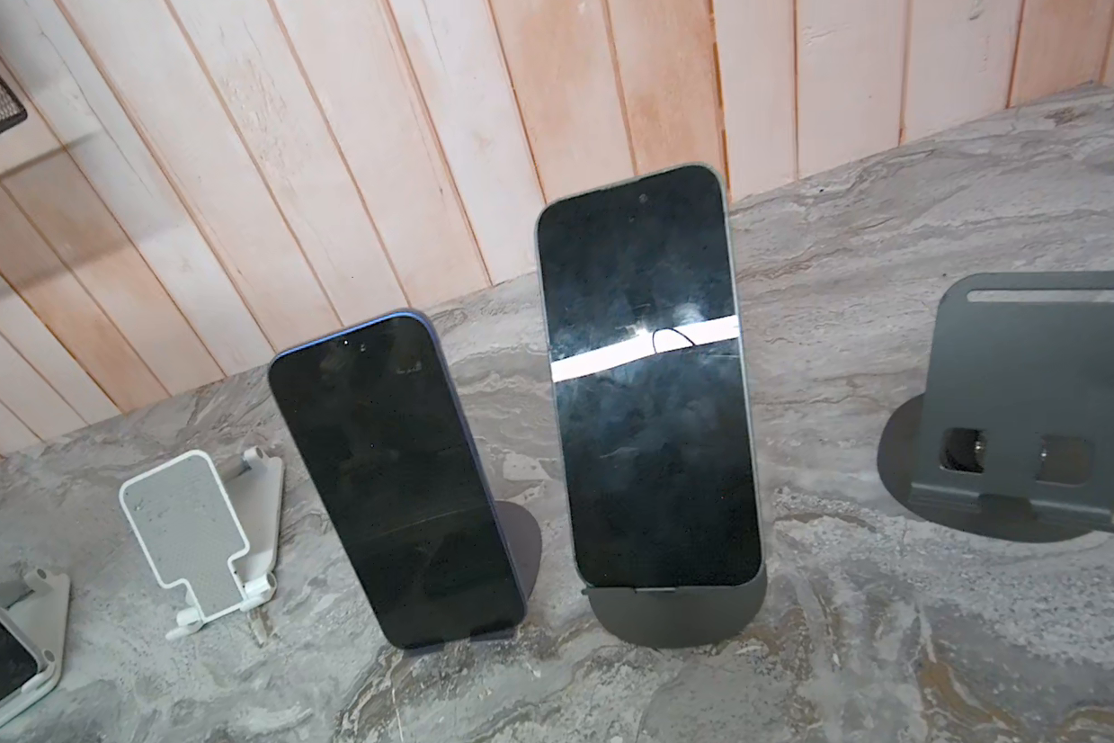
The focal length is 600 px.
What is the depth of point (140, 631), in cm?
41.0
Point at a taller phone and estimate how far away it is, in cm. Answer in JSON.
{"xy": [654, 378], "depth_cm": 22.8}
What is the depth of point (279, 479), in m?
0.458
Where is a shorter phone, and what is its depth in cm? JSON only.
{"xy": [397, 487], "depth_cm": 25.7}
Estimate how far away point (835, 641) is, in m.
0.244
